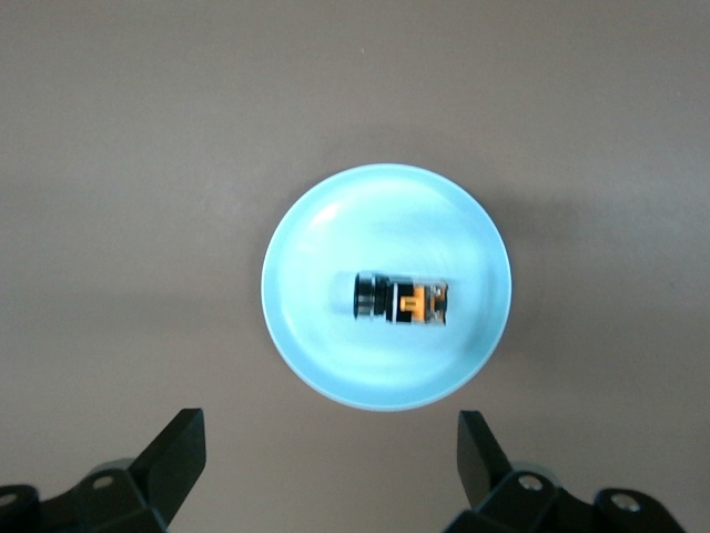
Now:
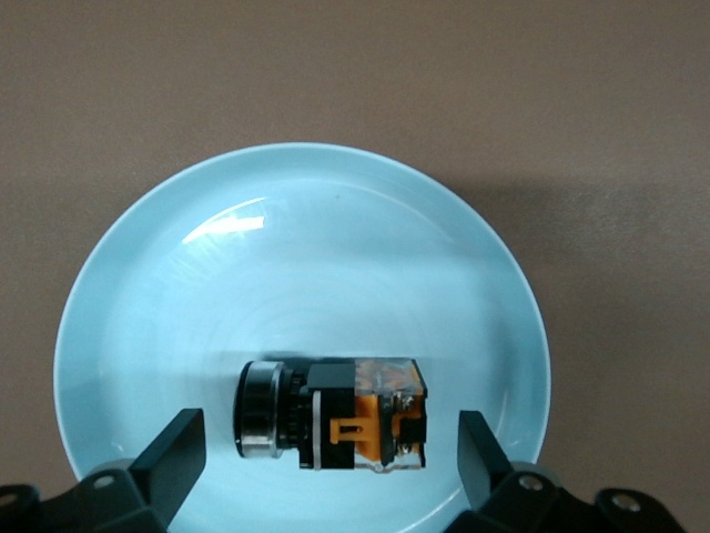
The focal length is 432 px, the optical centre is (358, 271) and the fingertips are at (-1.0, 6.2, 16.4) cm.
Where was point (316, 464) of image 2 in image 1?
[394, 320]
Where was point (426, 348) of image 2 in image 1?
[448, 273]
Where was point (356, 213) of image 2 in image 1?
[414, 201]
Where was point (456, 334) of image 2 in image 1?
[464, 268]
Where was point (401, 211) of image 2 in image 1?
[438, 200]
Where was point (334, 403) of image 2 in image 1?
[403, 289]
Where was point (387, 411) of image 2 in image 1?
[428, 295]
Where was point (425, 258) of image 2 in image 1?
[450, 226]
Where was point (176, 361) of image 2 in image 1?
[318, 274]
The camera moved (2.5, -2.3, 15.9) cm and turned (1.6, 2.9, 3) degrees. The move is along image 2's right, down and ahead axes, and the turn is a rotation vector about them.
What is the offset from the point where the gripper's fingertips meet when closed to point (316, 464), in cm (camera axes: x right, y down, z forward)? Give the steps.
In image 1: (394, 320)
Lens distortion: small
With the camera's turn undone = (394, 320) rotated by (-1.6, -2.9, -3) degrees = (375, 331)
Disparity in y = 331 - 464 = -133 px
Pixels from centre = 331 - 271 = 60 px
Depth = (focal length · move down - pixels from centre · move ahead) / disparity = (432 · (-2.3) - 60 · 15.9) / (-133) = (-993.6 - 954) / (-133) = -1947.6 / (-133) = 14.6 cm
Right of the camera = (x - centre x) · depth / focal length = (316 - 358) · 14.6 / 432 = -1.4 cm
Down from the camera = (y - centre y) · depth / focal length = (464 - 271) · 14.6 / 432 = 6.5 cm
From the fingertips = (right, down, depth) - fingertips = (-1.4, 6.5, 14.6) - (-1.0, 6.2, 16.4) = (-0.4, 0.3, -1.8) cm
Between the fingers? yes
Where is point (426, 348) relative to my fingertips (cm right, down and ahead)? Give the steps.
In image 1: (448, 273)
Lens distortion: small
With the camera's turn undone = (448, 273) rotated by (-1.6, -2.9, -3) degrees = (426, 281)
Disparity in y = 281 - 348 = -67 px
Pixels from centre = 281 - 271 = 10 px
Depth = (focal length · move down - pixels from centre · move ahead) / disparity = (432 · (-2.3) - 10 · 15.9) / (-67) = (-993.6 - 159) / (-67) = -1152.6 / (-67) = 17.2 cm
Right of the camera = (x - centre x) · depth / focal length = (426 - 358) · 17.2 / 432 = 2.7 cm
Down from the camera = (y - centre y) · depth / focal length = (348 - 271) · 17.2 / 432 = 3.1 cm
From the fingertips = (right, down, depth) - fingertips = (2.7, 3.1, 17.2) - (-1.0, 6.2, 16.4) = (3.7, -3.1, 0.8) cm
Between the fingers? no
